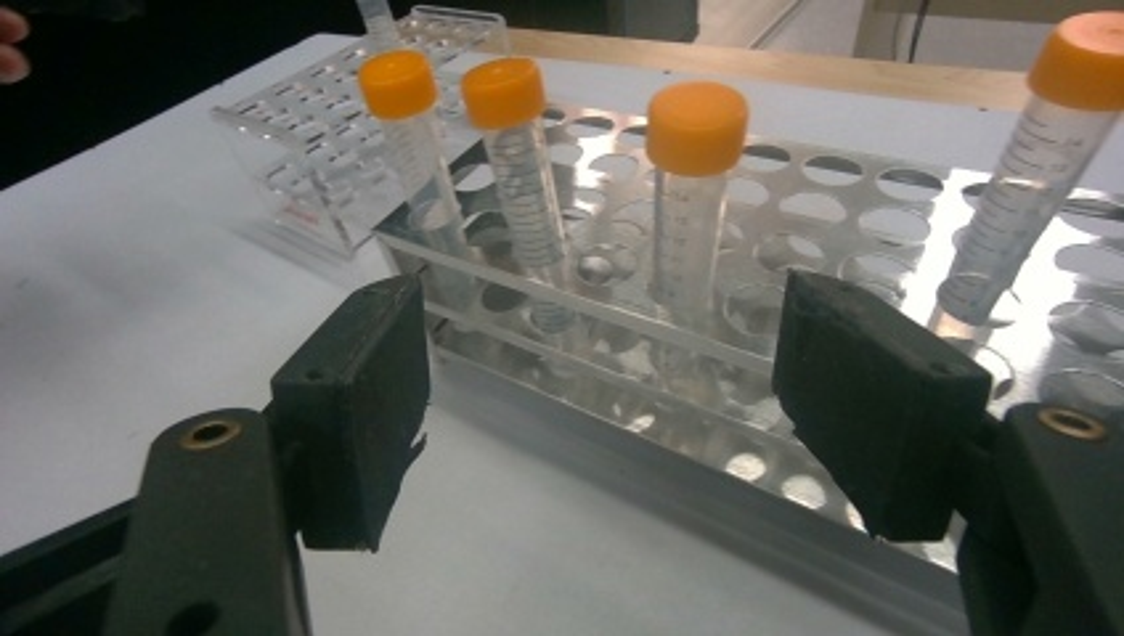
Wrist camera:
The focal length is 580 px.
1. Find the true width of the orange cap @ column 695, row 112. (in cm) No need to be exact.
Looks like 2 centimetres.
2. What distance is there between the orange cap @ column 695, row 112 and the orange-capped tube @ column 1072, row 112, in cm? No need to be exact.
I get 8 centimetres.
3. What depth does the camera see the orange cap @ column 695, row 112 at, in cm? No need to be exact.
About 12 centimetres.
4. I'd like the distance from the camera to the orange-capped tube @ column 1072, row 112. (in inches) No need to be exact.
5 inches or so.
